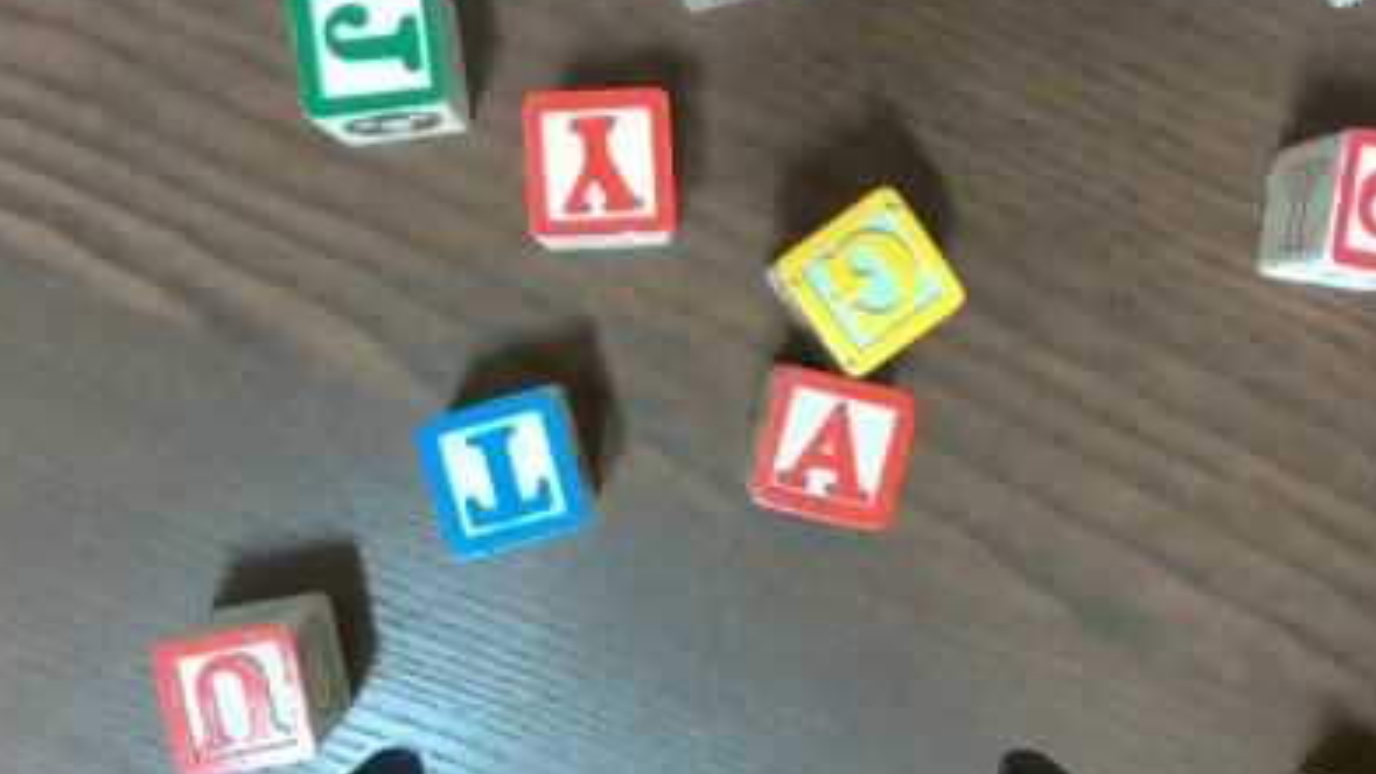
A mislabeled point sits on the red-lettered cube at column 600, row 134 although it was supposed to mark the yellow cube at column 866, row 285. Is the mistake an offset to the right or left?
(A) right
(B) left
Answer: B
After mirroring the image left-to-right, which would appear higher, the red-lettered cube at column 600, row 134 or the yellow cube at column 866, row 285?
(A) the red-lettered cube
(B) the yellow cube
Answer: A
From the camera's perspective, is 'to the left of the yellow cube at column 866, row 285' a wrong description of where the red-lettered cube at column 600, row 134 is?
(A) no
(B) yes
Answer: A
